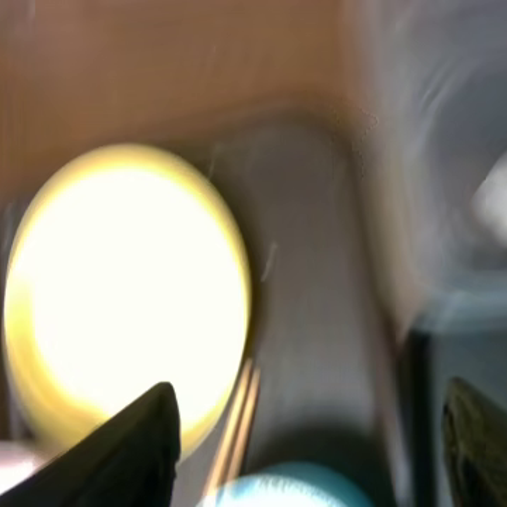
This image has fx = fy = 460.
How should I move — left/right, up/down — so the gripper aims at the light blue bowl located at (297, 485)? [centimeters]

0.2 centimetres left and 12.8 centimetres down.

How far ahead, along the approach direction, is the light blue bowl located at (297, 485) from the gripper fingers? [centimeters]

8.5 centimetres.

